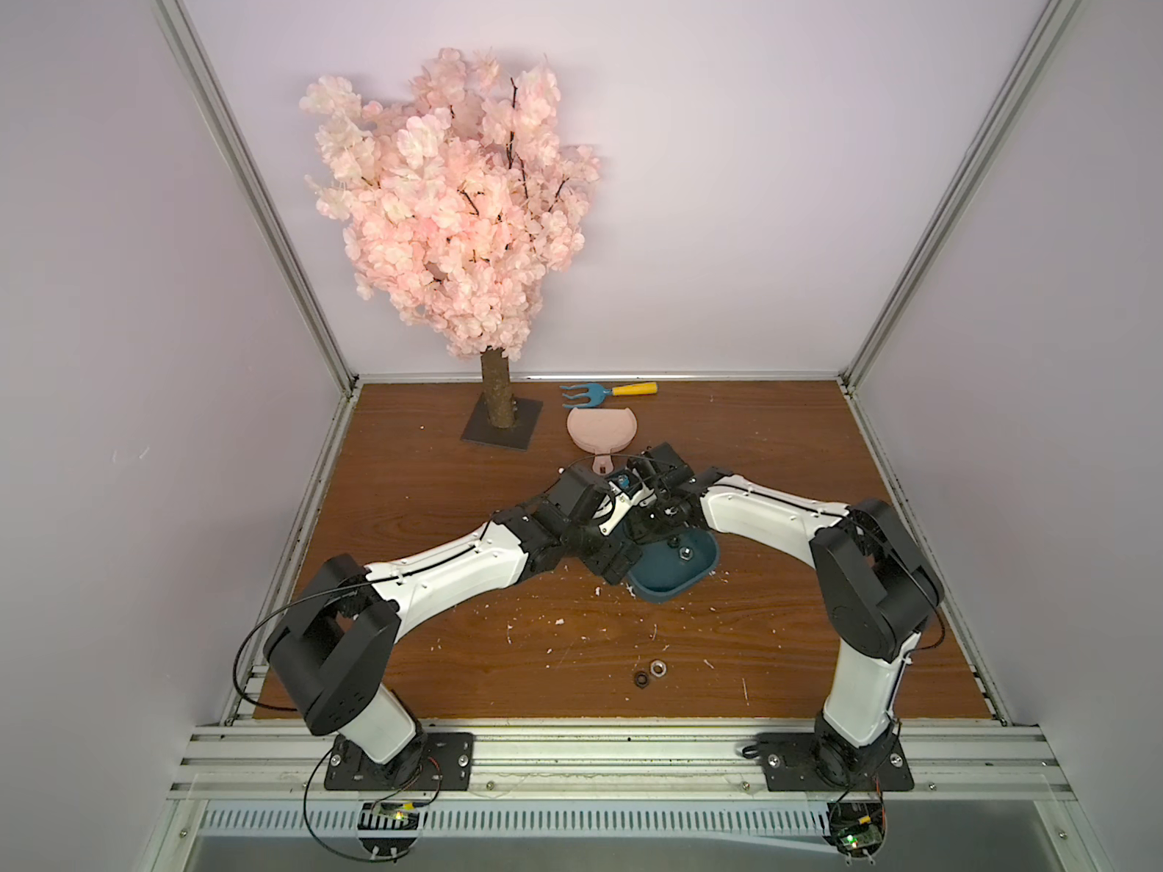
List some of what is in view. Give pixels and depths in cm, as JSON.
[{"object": "blue yellow toy rake", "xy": [591, 396], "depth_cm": 119.3}, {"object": "aluminium front rail", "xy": [518, 761], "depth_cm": 76.7}]
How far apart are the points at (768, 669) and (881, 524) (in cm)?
42.4
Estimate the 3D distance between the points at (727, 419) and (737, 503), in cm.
55.2
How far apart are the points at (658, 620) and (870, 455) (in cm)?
59.5
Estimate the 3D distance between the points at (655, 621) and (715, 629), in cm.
9.8
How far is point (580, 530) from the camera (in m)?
0.722
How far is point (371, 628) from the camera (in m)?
0.438
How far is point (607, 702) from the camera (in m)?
0.801
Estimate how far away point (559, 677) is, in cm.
82.9
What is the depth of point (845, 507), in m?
0.544
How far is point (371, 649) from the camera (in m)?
0.435
